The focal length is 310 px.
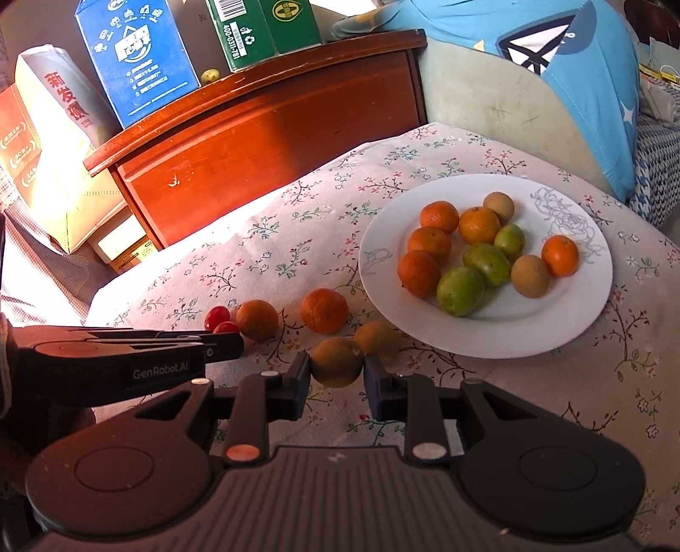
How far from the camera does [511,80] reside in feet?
0.859

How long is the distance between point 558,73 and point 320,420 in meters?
0.368

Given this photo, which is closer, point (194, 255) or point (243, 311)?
point (243, 311)

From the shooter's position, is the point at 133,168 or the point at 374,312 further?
the point at 133,168

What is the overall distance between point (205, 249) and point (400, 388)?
323 mm

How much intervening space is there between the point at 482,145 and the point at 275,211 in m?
0.271

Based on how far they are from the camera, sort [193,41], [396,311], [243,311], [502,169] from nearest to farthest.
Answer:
[396,311] < [243,311] < [502,169] < [193,41]

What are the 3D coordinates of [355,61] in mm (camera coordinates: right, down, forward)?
(28, -300, 347)

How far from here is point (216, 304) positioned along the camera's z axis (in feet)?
0.912

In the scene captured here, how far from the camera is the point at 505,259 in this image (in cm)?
18.9

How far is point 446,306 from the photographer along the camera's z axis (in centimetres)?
18.6

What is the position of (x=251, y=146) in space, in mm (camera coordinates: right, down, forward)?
(-108, -180, 373)

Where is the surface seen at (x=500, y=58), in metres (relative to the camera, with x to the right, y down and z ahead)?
(0.189, -0.259, 0.255)

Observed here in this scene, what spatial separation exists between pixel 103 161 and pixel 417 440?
1.378 ft

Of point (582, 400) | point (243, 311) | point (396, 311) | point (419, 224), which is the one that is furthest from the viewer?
point (419, 224)

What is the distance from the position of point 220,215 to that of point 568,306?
41.0 cm

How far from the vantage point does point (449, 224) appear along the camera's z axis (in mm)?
232

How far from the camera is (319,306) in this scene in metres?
0.211

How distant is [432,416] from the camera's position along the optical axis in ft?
0.231

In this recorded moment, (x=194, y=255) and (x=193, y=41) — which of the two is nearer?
(x=194, y=255)

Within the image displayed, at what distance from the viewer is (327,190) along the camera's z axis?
37.1 centimetres

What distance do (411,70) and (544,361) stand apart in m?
0.435

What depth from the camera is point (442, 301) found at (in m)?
0.187
